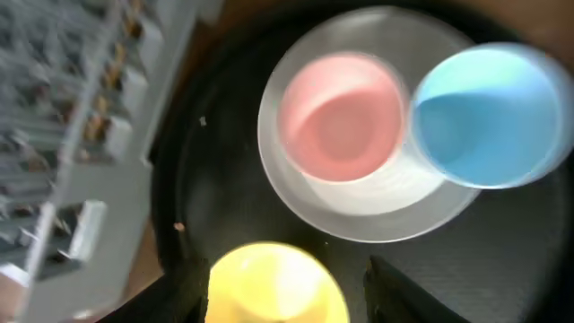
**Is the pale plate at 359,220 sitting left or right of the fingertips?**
Right.

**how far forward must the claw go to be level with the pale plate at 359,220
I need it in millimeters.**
133 millimeters.

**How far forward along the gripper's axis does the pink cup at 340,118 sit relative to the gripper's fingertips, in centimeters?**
16.9 centimeters.

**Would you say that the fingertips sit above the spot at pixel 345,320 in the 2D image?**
Yes.

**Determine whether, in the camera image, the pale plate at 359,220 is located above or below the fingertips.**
Above.

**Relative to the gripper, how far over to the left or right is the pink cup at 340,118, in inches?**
Right: 1.8 inches.

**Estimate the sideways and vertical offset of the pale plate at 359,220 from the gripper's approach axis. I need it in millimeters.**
Right: 63 millimeters and down: 78 millimeters.

